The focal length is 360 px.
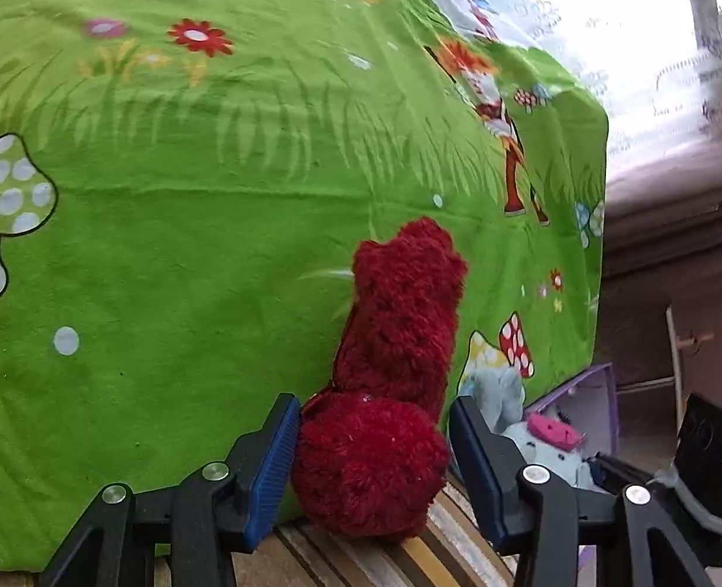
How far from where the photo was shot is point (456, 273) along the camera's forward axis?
0.473 feet

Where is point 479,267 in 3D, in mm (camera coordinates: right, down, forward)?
(87, -19, 259)

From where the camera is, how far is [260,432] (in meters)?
0.093

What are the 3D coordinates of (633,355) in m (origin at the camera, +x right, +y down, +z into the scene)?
(1.435, 0.313, 1.504)

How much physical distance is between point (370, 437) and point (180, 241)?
10.2cm

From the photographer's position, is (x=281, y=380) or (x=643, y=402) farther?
(x=643, y=402)

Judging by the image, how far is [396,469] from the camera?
105 millimetres

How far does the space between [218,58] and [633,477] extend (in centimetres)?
39.2

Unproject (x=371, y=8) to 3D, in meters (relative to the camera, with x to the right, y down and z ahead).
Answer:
(0.008, -0.286, 0.282)

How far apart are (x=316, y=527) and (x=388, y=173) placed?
20.0 centimetres

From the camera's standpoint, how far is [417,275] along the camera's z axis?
0.448ft

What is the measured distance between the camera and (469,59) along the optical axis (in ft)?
1.262

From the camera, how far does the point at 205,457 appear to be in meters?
0.115

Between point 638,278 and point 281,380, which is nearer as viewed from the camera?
point 281,380

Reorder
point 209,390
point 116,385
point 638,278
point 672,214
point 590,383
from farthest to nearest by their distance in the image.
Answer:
1. point 638,278
2. point 672,214
3. point 590,383
4. point 209,390
5. point 116,385

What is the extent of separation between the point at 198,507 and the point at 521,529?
0.069 metres

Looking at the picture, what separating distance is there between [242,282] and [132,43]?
14.6cm

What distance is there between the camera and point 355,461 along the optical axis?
0.105 m

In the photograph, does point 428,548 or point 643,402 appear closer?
point 428,548

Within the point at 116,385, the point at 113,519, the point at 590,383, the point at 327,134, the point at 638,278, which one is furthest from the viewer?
the point at 638,278

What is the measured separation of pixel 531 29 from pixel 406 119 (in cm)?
55.8

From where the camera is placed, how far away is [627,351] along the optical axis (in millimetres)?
1533

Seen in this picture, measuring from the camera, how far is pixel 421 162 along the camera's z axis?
0.805ft
